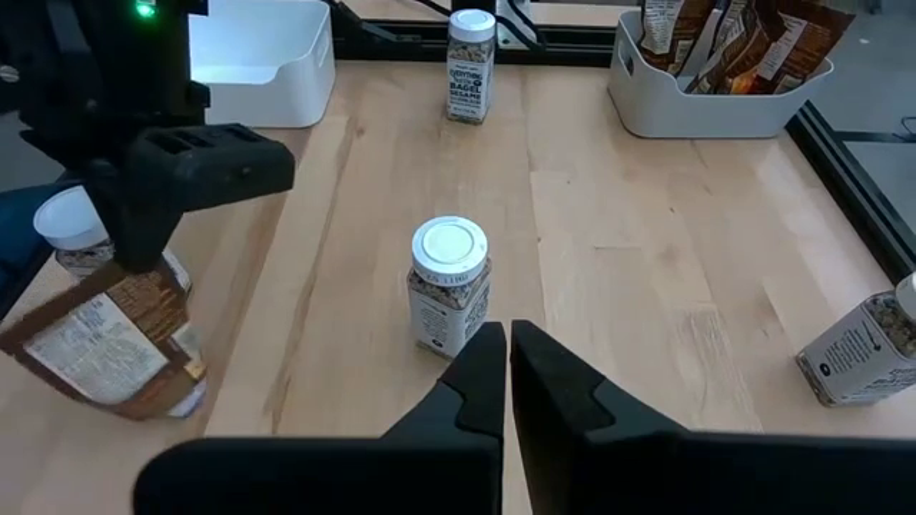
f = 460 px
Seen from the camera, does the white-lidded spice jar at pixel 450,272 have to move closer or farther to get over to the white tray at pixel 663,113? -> Farther.
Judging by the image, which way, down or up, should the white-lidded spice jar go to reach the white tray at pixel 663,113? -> Up.
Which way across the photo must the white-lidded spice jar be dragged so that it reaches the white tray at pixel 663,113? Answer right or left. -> Right.
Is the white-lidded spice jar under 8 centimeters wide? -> Yep.
